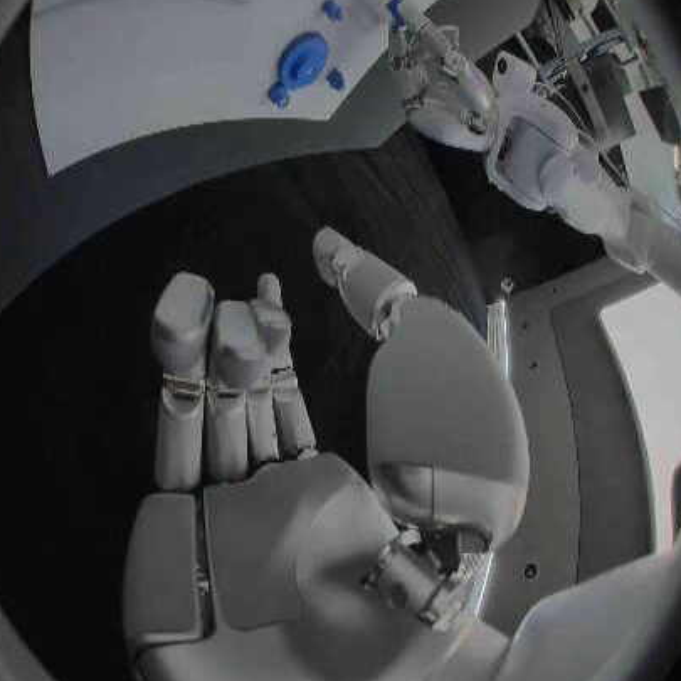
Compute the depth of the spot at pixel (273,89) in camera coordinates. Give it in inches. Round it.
7

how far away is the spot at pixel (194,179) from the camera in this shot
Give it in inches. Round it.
9

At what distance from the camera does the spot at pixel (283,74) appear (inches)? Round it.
6

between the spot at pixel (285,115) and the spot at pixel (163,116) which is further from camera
spot at pixel (285,115)

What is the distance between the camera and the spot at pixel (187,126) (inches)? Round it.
6

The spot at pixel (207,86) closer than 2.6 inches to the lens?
No

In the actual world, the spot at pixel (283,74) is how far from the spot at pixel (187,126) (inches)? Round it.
4

